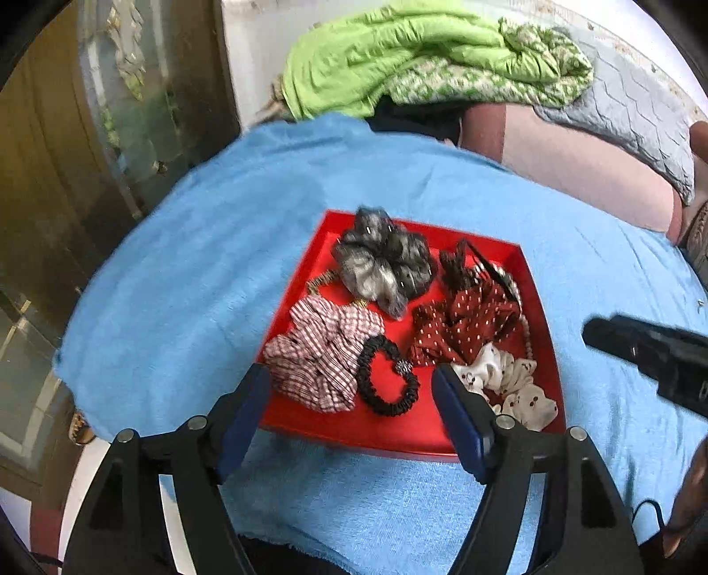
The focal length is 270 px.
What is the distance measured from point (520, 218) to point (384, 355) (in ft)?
1.121

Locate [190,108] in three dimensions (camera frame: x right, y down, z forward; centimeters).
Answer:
(-56.9, -66.0, 66.2)

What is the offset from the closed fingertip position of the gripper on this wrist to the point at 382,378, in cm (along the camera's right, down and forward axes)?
(2.3, 2.8, 7.0)

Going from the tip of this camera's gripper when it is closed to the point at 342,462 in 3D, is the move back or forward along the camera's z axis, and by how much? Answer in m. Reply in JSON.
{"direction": "forward", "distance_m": 0.034}

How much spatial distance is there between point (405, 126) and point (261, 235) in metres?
0.486

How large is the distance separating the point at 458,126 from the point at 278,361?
68.6cm

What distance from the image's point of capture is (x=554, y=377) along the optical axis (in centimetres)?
16.9

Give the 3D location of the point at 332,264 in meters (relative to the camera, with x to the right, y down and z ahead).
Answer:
(-0.021, -0.032, 0.282)

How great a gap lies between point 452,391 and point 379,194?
1.155 ft

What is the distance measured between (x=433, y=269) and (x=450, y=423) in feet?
0.543

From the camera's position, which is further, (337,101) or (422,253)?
(337,101)

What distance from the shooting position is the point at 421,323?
0.723 ft

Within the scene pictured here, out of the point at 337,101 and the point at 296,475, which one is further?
the point at 337,101

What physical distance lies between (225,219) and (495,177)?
1.691 ft

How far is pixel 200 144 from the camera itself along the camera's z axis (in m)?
0.776

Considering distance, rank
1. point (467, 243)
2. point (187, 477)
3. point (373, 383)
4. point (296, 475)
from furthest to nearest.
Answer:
point (467, 243), point (373, 383), point (296, 475), point (187, 477)

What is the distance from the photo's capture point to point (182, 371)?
0.676ft

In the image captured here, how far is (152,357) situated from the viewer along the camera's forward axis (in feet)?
0.699

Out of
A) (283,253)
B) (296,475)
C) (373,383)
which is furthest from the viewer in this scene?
(283,253)

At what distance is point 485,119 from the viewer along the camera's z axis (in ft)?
1.605

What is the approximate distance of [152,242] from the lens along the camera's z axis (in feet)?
1.066

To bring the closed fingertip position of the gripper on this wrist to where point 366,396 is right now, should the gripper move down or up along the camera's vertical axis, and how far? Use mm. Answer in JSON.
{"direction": "down", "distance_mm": 37}

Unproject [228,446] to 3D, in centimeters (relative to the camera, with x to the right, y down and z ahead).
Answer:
(-3.6, 4.4, 6.5)

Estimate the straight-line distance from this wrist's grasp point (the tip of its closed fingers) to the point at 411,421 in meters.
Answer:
0.087

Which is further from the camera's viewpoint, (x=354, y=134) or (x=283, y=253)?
(x=354, y=134)

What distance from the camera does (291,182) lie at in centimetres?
41.0

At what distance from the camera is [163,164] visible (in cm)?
66.1
